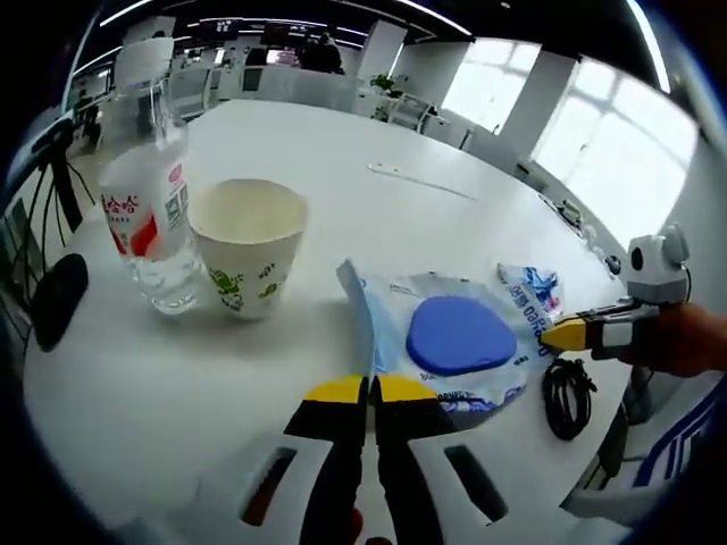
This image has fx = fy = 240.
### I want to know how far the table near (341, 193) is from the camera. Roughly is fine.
Looks like 0.32 m.

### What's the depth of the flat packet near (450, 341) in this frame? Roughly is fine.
0.16 m, roughly.

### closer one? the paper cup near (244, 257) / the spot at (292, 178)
The paper cup near (244, 257) is closest.

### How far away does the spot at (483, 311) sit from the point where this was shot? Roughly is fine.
I'd say 0.19 m.

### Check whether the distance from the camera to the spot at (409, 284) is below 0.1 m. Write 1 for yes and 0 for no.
0

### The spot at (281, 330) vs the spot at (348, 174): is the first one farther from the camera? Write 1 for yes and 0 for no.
0

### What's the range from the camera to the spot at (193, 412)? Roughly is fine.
About 0.10 m from the camera.

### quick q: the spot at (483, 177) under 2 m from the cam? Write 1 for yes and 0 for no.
1

